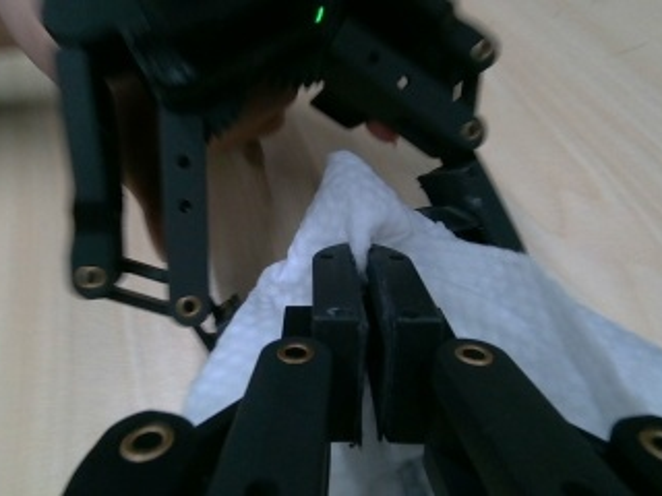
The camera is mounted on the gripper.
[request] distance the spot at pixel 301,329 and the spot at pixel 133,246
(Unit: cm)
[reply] 12.5 centimeters
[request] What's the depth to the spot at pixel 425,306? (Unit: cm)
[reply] 7.0 centimeters
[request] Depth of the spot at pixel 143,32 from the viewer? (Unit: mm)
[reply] 95 millimeters
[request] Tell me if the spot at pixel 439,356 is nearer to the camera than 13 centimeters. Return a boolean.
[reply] true
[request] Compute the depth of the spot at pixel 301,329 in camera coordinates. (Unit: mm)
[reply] 75 millimeters
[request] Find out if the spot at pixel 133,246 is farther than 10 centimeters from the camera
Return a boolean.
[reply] true
